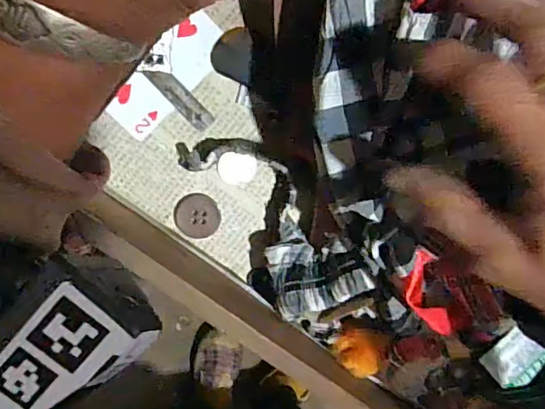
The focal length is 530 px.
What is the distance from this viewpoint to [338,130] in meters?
0.272

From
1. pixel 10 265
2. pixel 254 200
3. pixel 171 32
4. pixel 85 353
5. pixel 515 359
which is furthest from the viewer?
pixel 515 359

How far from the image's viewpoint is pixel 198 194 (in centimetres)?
35.4

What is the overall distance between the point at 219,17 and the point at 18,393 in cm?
25.9

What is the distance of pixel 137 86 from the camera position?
0.330 meters

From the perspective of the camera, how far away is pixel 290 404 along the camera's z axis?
322mm

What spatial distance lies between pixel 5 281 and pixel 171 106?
155 mm

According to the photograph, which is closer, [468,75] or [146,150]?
[468,75]

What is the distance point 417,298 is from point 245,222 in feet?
0.413

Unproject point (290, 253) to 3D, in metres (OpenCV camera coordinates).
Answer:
(0.012, 0.032, 0.343)

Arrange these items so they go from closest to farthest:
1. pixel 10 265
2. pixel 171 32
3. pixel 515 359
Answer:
pixel 10 265, pixel 171 32, pixel 515 359

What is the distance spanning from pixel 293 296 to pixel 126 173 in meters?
0.133

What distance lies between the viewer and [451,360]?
1.355ft

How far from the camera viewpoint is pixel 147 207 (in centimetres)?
34.8

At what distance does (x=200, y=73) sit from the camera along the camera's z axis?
337 millimetres

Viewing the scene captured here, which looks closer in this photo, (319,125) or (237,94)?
(319,125)

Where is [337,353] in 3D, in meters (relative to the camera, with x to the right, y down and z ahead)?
(0.043, 0.099, 0.353)

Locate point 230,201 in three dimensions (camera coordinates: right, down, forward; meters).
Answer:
(-0.028, -0.002, 0.359)

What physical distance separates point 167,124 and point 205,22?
6.8 cm

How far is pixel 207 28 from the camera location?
33.3 cm

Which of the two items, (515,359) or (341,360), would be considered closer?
(341,360)

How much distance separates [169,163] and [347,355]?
0.172 m

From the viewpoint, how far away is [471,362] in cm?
41.4
